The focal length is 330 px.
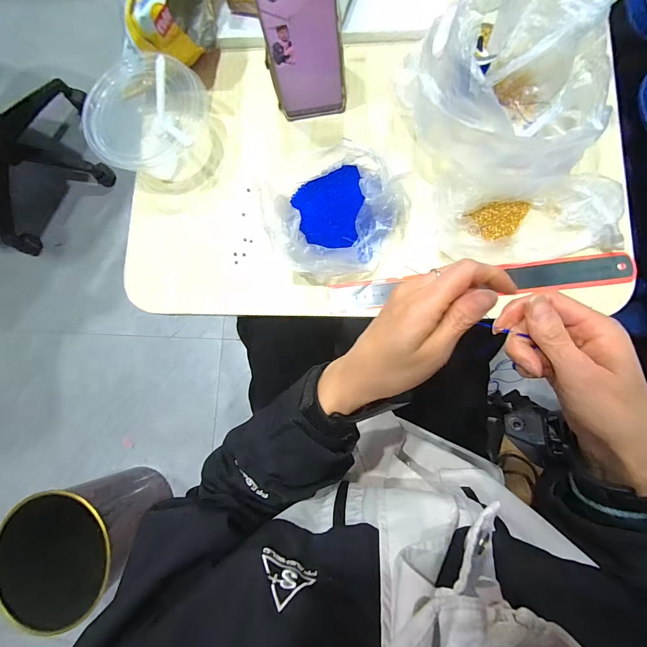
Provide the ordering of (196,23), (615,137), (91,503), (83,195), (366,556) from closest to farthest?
(366,556), (615,137), (196,23), (91,503), (83,195)

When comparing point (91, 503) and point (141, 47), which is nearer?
point (141, 47)

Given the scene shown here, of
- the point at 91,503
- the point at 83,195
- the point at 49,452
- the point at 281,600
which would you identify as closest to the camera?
the point at 281,600

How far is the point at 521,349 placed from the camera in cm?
22.7

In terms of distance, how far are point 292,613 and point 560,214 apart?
16.85 inches

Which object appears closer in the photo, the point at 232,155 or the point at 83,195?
the point at 232,155

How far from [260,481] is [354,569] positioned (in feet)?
0.34

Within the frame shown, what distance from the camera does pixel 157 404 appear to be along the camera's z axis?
2.993 feet

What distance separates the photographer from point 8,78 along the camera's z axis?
1.11m

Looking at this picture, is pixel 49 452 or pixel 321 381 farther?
pixel 49 452

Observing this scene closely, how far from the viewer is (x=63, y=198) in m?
1.03

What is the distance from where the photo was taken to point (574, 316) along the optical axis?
21.1cm

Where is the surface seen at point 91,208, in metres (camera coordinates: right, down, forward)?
(-0.729, -0.362, 1.026)

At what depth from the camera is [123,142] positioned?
400mm

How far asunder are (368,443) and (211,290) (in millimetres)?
273

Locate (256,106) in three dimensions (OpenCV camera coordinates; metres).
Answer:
(-0.087, -0.285, 0.429)

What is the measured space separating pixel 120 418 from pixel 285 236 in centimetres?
86.8

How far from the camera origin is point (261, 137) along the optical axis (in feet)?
1.39

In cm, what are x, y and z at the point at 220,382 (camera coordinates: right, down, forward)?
(-28.2, 16.2, 89.4)

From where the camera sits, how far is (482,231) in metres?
0.37

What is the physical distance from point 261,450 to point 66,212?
116.7cm

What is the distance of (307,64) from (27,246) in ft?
3.67

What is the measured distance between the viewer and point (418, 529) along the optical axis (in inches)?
9.66
